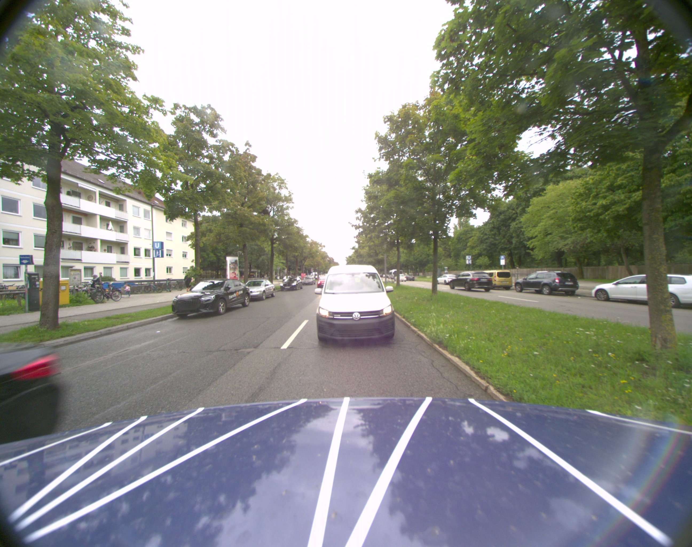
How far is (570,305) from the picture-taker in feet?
38.9

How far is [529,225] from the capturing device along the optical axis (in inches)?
1650

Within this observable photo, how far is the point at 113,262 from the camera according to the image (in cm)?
3086

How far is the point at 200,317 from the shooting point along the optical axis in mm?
10757

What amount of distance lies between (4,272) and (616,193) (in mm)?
48007

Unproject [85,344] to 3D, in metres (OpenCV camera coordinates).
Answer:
(-7.36, 1.92, 6.83)

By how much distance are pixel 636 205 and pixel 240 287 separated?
26347 millimetres

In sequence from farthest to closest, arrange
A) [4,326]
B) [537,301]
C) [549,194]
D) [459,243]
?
1. [459,243]
2. [537,301]
3. [4,326]
4. [549,194]

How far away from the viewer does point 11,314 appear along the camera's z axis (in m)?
9.99

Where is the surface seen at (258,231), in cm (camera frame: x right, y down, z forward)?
(-757, -376, 2072)

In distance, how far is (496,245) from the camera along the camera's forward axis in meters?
56.7

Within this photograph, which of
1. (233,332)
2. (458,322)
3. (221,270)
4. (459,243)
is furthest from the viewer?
(459,243)

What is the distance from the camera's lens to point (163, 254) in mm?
22392

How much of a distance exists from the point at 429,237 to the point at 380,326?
24.0ft

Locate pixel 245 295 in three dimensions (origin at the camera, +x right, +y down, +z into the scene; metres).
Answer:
(-5.55, 1.06, 13.24)

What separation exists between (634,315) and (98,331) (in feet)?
60.7

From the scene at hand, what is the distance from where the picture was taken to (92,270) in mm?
28716

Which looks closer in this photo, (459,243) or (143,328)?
(143,328)

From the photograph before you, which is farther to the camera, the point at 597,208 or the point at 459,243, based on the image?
the point at 459,243

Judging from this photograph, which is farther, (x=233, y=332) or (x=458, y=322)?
(x=233, y=332)

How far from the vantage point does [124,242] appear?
32830 mm

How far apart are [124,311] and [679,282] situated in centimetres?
2491

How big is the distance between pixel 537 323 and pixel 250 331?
8.32 metres
